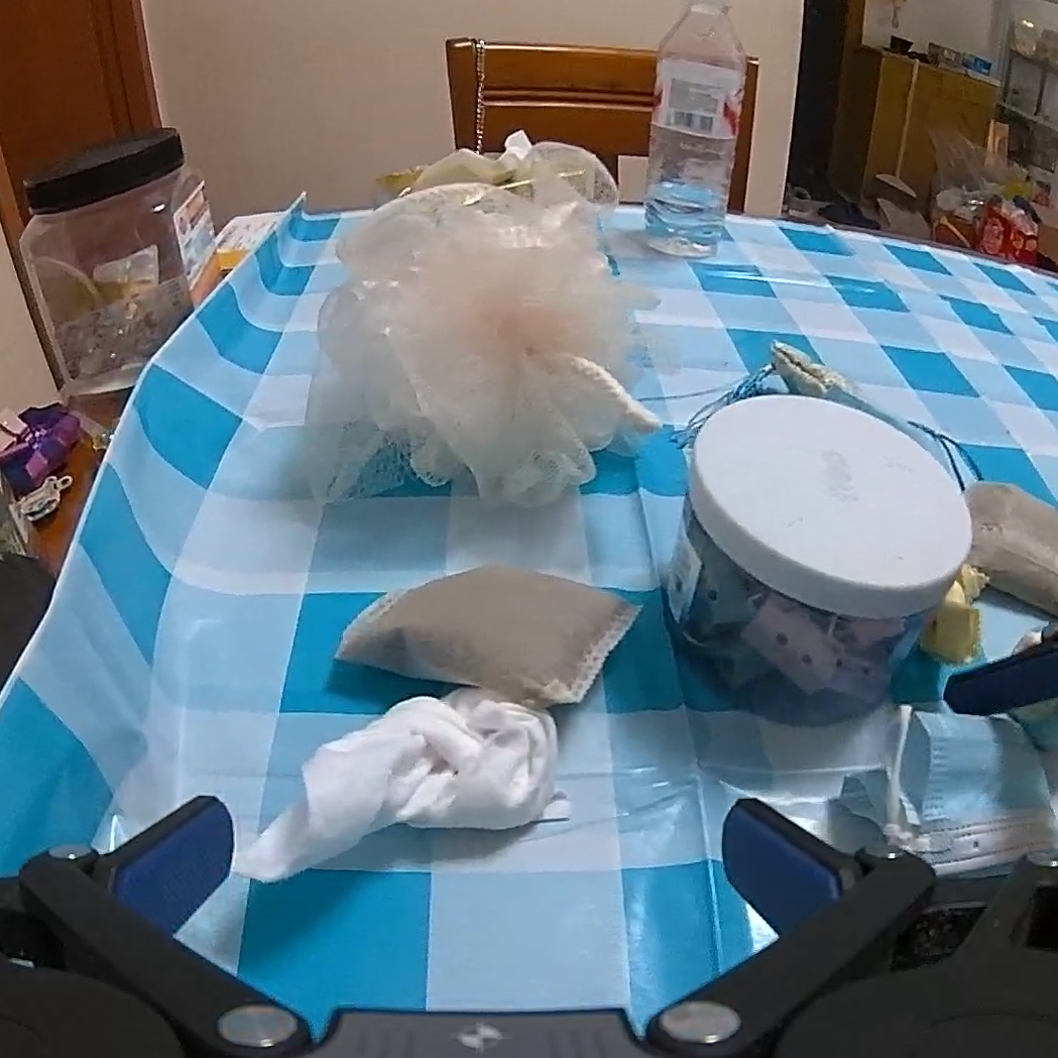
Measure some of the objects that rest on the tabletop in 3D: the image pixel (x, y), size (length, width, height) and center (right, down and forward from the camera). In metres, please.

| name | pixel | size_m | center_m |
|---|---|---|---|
| white-lidded plastic jar | [818, 542] | [0.093, 0.090, 0.071] | [0.099, 0.010, 0.253] |
| white crumpled cloth | [474, 758] | [0.093, 0.041, 0.051] | [-0.036, 0.071, 0.197] |
| gray packet | [531, 638] | [0.085, 0.054, 0.030] | [-0.014, 0.035, 0.251] |

